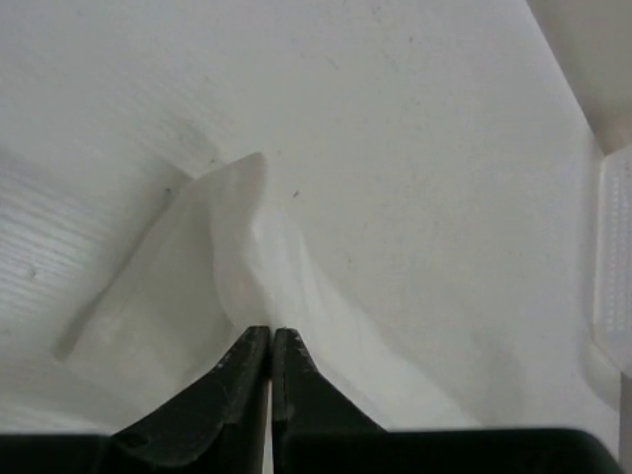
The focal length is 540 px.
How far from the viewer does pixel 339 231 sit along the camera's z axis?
0.31m

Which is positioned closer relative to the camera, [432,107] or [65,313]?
[65,313]

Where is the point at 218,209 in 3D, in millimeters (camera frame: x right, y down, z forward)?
(-42, -12, 235)

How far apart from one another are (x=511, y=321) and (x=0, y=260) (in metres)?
0.42

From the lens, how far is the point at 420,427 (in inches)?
13.89

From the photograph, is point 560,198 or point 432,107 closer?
point 432,107

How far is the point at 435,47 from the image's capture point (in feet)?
1.37

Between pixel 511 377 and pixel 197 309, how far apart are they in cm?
34.9

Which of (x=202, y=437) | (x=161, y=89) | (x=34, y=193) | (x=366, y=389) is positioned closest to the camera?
(x=202, y=437)

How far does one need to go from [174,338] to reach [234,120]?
0.346 feet

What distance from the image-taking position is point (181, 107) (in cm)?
23.3

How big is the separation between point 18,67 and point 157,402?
131 millimetres

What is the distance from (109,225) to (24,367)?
59mm

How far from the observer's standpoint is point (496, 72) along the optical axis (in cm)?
50.3

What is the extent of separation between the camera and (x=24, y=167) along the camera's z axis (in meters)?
0.18

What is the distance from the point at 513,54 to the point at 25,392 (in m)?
0.52

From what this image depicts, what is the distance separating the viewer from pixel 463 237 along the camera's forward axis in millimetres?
426

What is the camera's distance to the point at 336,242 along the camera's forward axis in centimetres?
30.6

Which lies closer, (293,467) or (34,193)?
(293,467)

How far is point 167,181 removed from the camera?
0.22 metres

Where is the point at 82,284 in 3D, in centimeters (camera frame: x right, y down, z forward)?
(-8.5, 1.7, 19.1)

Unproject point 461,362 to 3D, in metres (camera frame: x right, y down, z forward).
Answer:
(0.110, 0.094, 0.407)

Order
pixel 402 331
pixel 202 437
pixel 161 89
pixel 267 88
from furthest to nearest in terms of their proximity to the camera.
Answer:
pixel 402 331 > pixel 267 88 > pixel 161 89 > pixel 202 437
